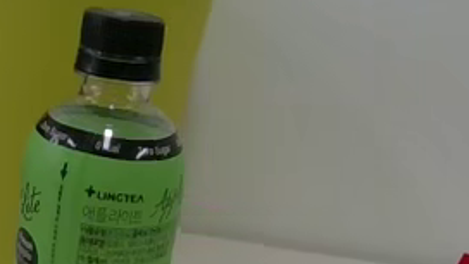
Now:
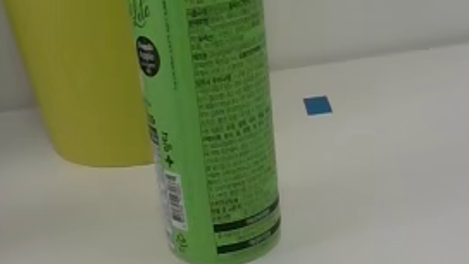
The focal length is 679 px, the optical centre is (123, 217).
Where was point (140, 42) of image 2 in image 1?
[21, 233]
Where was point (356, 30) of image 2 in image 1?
[278, 218]
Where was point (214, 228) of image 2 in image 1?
out of view
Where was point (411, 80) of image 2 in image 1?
out of view
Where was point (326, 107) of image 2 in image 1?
out of view
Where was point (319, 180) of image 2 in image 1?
out of view
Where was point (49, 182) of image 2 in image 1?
out of view
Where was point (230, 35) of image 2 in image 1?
out of view
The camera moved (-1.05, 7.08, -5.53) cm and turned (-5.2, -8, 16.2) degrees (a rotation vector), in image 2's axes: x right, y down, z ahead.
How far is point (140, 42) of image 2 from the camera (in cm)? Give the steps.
Match in image 1: (21, 233)
Lens distortion: small
With the camera's turn undone = (21, 233) rotated by (5.2, 8, -16.2) degrees = (115, 186)
Disparity in y = 186 - 42 = 144 px
Pixels from centre = 186 - 217 = -31 px
Depth = (focal length · move down - pixels from centre · move ahead) / disparity = (679 · 7.08 - (-31) · (-5.53)) / 144 = (4807.32 - 171.43) / 144 = 4635.89 / 144 = 32.2 cm
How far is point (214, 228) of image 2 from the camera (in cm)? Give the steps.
Match in image 1: out of view, so can't triangulate
Estimated depth ≈ 34.8 cm
